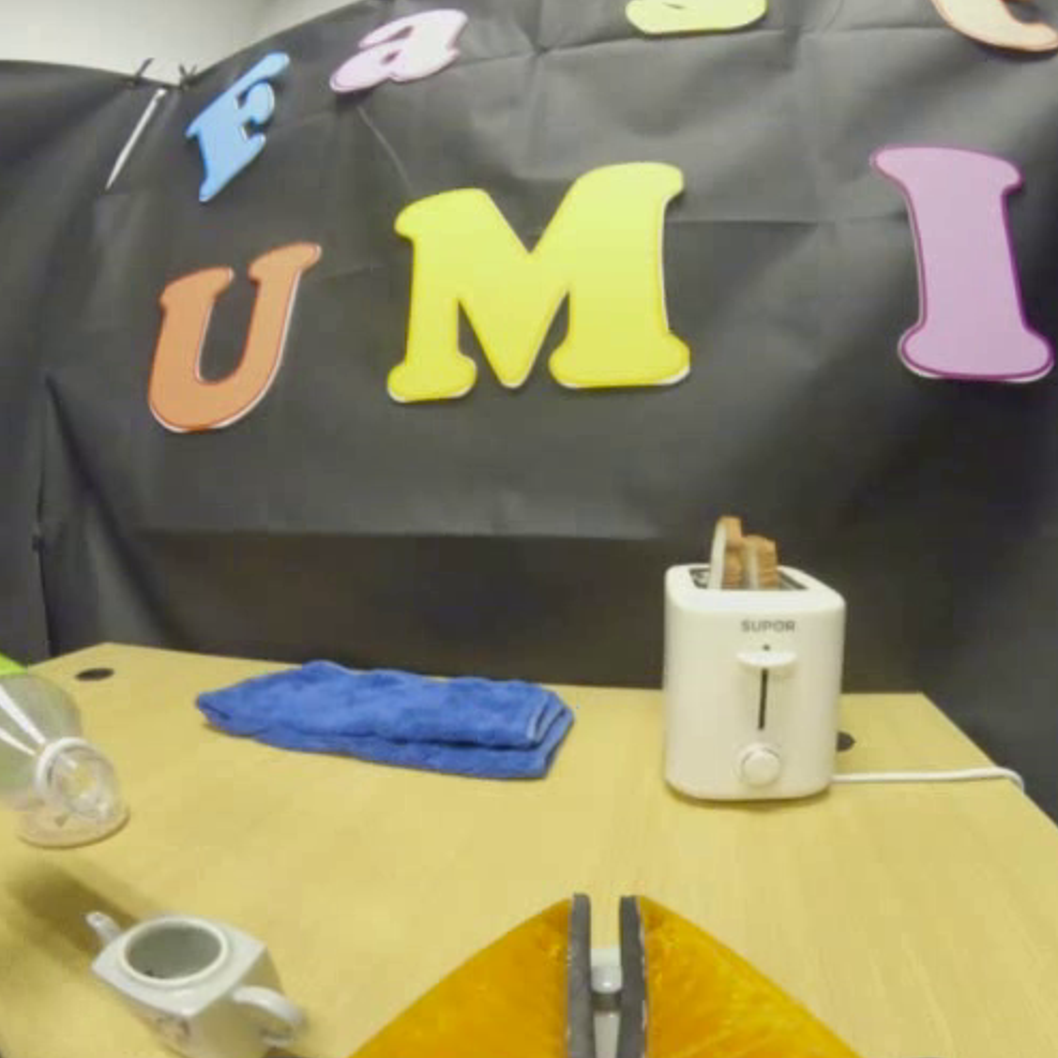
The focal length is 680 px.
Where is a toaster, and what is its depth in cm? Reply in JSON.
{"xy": [754, 682], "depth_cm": 45.3}
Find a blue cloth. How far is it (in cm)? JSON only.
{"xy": [386, 714], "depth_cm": 59.1}
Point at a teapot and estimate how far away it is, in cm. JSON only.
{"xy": [193, 986], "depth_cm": 17.0}
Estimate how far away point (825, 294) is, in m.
0.589
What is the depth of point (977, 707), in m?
0.654
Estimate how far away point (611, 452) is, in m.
0.689
